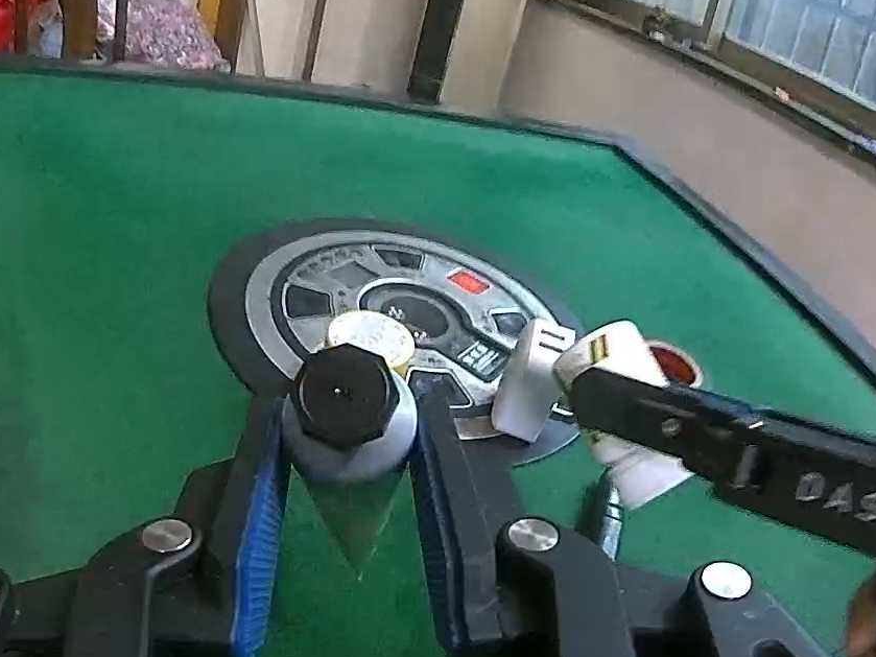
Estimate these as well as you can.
Operator: open gripper how much for the black cap @ [346, 397] in m? Tell me briefly.
Robot: My estimate is 0.016 metres.
Operator: distance camera the black cap @ [346, 397]
(Unit: m) Tell me briefly.
Robot: Close to 0.099 metres.
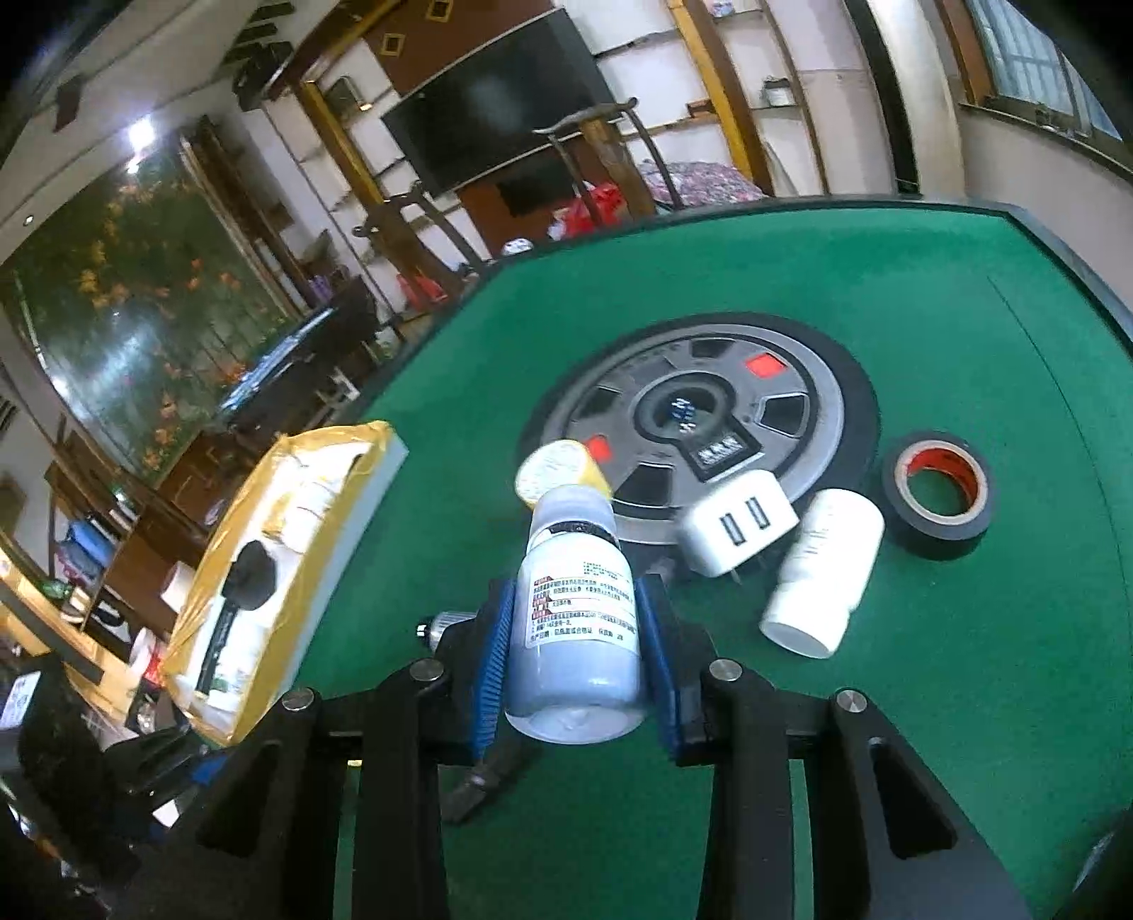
Operator: open gripper how much for the white bottle @ [576, 681] in m? Tell me briefly.
Robot: My estimate is 0.028 metres.
Operator: distance camera the black tape roll
(Unit: m) Tell me briefly.
Robot: Close to 0.123 metres.
